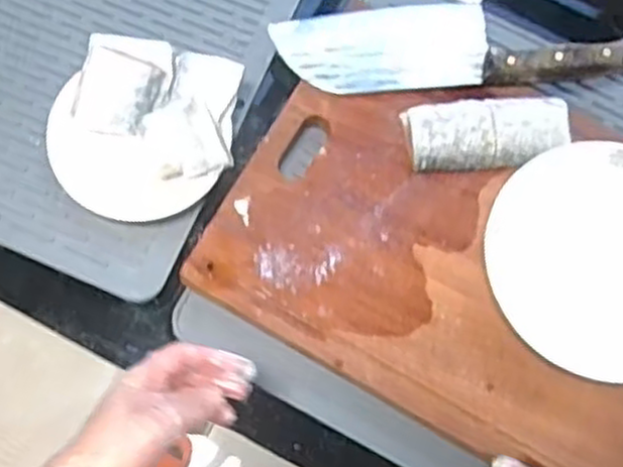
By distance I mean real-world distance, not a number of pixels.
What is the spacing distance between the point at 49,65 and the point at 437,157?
347 mm

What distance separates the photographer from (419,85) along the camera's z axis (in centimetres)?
66.2

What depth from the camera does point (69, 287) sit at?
630 millimetres

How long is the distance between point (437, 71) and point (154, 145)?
244 mm

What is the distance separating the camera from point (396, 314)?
0.609 metres

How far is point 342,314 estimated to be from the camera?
1.991ft

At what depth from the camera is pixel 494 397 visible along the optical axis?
1.978 ft

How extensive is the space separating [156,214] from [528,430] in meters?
0.339

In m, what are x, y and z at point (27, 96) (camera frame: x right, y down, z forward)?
(-0.253, -0.122, 0.676)

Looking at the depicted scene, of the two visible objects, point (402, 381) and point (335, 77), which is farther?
point (335, 77)

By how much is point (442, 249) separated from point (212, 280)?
187mm

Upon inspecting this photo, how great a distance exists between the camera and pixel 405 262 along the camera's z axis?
62.8cm

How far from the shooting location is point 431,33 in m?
0.680

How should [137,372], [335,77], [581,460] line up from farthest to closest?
[335,77] > [581,460] > [137,372]

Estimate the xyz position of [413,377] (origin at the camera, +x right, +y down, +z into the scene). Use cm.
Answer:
(7.6, 11.0, 59.4)

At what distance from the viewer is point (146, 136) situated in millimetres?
629

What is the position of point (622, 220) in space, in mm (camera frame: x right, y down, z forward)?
(239, -9, 624)

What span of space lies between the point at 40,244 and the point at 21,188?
55 mm

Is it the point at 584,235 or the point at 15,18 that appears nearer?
the point at 584,235

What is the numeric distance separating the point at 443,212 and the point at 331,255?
9.9 centimetres

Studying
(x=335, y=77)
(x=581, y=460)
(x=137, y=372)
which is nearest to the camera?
(x=137, y=372)

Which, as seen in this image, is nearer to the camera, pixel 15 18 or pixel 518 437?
pixel 518 437

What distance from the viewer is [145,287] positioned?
625 millimetres
